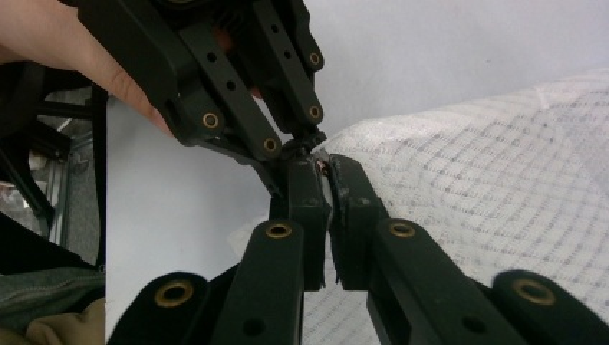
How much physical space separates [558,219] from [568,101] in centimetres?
6.5

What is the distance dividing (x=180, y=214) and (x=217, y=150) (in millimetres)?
89

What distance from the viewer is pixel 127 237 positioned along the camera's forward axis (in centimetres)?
19.1

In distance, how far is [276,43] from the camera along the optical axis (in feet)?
0.400

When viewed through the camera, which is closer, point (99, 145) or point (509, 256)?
point (509, 256)

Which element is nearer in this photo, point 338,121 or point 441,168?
point 441,168

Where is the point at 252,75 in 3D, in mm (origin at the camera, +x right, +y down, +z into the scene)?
(-23, -42, 137)

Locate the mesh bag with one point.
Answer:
[466, 178]

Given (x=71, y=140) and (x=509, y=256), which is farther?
(x=71, y=140)

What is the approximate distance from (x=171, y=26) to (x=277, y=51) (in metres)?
0.040

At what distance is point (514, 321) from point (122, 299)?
0.628 feet

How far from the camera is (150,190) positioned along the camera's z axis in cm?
20.2

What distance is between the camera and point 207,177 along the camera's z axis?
0.194 metres

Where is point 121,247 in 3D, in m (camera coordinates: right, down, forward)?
(-0.112, 0.046, 0.190)

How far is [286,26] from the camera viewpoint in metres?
0.133

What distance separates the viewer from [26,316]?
0.289m

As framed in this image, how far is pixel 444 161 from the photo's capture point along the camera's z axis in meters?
0.161

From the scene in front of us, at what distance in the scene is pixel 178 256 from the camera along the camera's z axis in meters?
0.177
